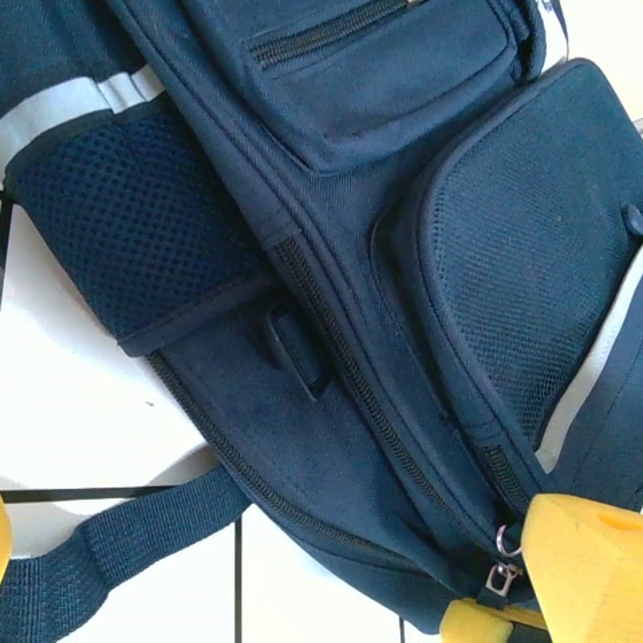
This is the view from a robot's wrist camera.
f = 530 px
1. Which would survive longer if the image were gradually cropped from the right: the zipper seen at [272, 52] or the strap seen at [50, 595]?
The strap
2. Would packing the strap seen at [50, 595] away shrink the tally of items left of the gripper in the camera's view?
Yes
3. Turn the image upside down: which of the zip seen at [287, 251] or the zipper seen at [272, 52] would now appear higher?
The zip
